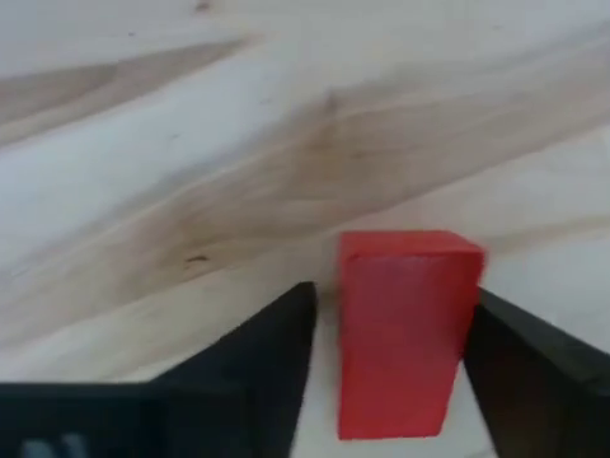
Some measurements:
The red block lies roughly 2 centimeters from the fingertips.
